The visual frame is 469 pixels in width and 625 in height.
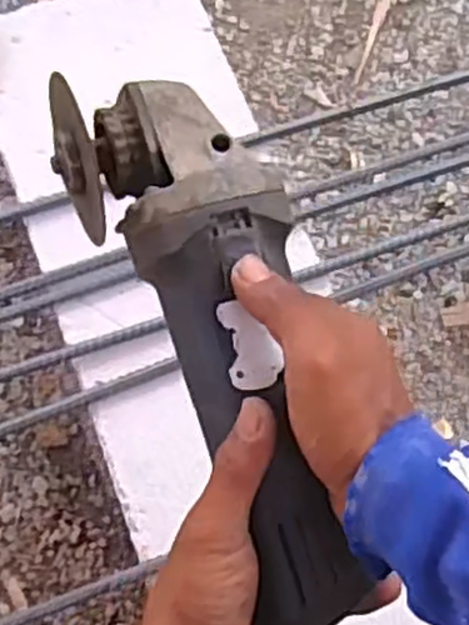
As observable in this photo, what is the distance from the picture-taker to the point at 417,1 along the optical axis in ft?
2.749

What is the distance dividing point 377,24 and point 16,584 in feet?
1.998

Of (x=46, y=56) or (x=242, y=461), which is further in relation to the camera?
(x=46, y=56)

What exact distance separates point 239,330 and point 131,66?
0.413 meters

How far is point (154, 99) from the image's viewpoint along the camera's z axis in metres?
0.377

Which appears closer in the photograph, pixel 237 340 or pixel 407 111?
pixel 237 340

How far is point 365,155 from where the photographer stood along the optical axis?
0.792 meters

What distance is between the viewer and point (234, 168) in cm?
37.1

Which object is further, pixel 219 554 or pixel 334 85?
pixel 334 85

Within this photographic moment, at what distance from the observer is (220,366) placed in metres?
0.376

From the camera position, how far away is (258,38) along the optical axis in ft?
2.754

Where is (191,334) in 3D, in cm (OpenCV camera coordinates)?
(-1.8, 1.0, 37.9)

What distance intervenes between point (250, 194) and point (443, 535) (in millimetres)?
165

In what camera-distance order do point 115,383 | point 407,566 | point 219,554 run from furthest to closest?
point 115,383, point 219,554, point 407,566

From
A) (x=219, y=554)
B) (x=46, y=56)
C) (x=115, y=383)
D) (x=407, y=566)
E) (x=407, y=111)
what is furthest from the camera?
(x=407, y=111)

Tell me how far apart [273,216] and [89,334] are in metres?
0.292

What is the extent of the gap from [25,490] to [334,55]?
1.618 ft

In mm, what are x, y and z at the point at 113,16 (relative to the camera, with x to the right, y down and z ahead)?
(-102, -252, 731)

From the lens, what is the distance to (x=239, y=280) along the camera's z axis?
1.184 ft

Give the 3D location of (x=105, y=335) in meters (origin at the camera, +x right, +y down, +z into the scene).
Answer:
(-0.093, 0.017, 0.636)

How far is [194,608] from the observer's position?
1.151 ft

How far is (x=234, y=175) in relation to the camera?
371 millimetres

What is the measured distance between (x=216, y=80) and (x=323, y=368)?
43.4 cm
